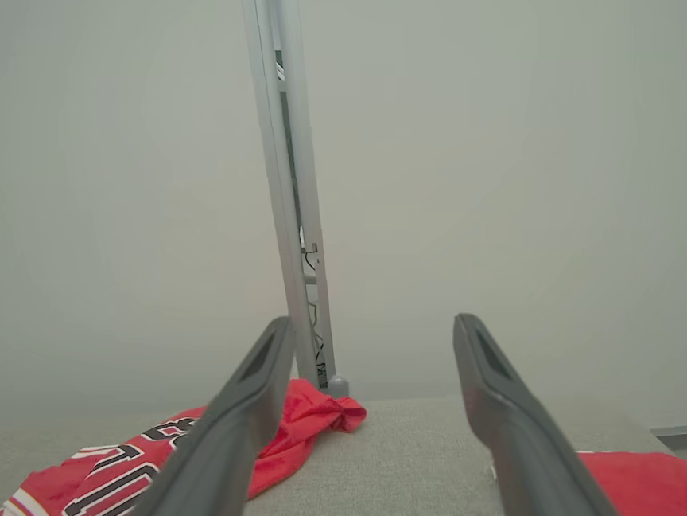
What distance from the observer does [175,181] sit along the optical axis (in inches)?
25.89

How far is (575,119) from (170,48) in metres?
0.620

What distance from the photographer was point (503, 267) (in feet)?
2.176

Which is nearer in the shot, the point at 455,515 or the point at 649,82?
the point at 455,515

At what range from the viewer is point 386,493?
0.967ft

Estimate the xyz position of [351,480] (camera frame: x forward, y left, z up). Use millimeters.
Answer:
(313, -6, -186)

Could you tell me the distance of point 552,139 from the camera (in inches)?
24.09

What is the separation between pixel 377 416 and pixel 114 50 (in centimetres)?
64.0

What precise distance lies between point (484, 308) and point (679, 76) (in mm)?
464

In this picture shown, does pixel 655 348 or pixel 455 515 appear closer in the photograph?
pixel 455 515

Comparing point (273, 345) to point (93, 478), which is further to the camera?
point (93, 478)

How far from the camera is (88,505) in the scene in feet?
0.782

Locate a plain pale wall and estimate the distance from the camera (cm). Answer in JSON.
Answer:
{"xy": [60, 174], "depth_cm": 66.3}

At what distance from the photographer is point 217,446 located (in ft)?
0.214

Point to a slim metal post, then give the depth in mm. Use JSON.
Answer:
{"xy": [289, 213], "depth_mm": 669}

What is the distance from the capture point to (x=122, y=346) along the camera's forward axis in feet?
2.380

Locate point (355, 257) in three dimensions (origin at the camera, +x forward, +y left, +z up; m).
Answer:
(0.681, -0.019, 0.000)

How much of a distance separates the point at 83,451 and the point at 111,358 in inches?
15.65

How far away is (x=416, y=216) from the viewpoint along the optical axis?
25.84 inches
